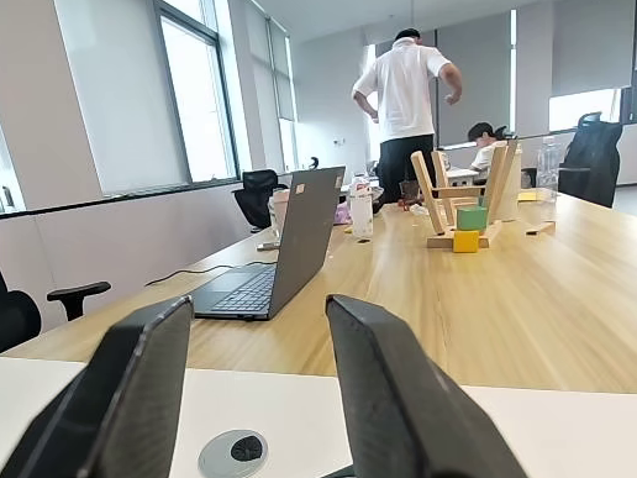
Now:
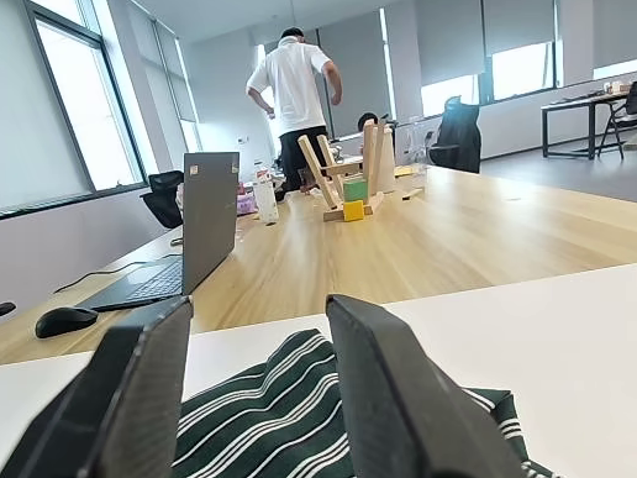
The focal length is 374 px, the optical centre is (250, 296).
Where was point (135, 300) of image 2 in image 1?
[220, 312]
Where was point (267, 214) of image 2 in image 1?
[361, 229]
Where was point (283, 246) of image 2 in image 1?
[378, 271]
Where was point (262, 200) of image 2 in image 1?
[358, 214]
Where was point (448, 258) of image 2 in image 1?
[594, 328]
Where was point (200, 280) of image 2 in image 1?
[287, 300]
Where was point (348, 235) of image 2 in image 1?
[459, 271]
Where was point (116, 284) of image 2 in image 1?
[204, 288]
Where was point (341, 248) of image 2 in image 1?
[450, 287]
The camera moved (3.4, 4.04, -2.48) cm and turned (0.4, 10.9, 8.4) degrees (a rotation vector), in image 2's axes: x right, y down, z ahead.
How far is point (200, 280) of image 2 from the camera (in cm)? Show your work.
In image 1: (287, 300)
Lens distortion: small
Corrected for the turn = (287, 300) rotated by (-0.4, -10.9, -8.4) degrees = (216, 302)
Parallax in y = 302 - 280 = 22 px
Pixels from centre = 302 - 296 = 6 px
Depth = (focal length · move down - pixels from centre · move ahead) / parallax = (374 · 4.04 - 6 · (-2.48)) / 22 = (1510.96 - (-14.88)) / 22 = 1525.84 / 22 = 69.4 cm
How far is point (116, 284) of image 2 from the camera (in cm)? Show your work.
In image 1: (204, 288)
Lens distortion: small
Corrected for the turn = (204, 288) rotated by (-0.4, -10.9, -8.4) degrees = (129, 303)
Parallax in y = 303 - 284 = 19 px
Pixels from centre = 303 - 296 = 7 px
Depth = (focal length · move down - pixels from centre · move ahead) / parallax = (374 · 4.04 - 7 · (-2.48)) / 19 = (1510.96 - (-17.36)) / 19 = 1528.32 / 19 = 80.4 cm
